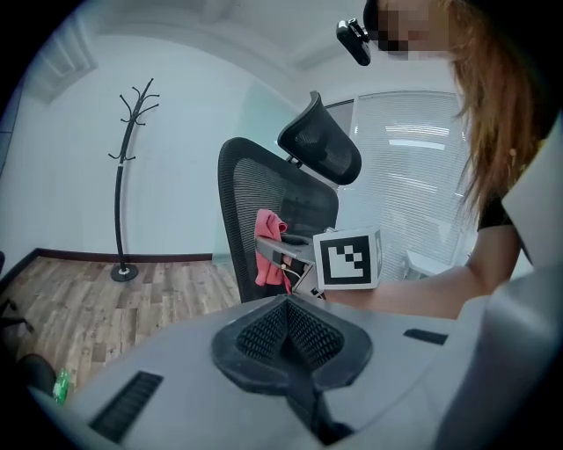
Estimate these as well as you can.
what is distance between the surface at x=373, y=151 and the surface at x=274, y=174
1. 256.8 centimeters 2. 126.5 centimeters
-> 2
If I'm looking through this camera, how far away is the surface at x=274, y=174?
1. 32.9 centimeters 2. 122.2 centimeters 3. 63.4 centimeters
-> 1
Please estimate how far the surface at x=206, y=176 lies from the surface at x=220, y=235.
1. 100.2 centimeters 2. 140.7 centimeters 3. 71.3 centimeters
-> 3
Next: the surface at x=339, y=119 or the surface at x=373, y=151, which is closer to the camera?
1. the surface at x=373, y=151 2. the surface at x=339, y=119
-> 1
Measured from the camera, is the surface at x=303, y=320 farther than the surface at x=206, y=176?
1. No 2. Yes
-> 1
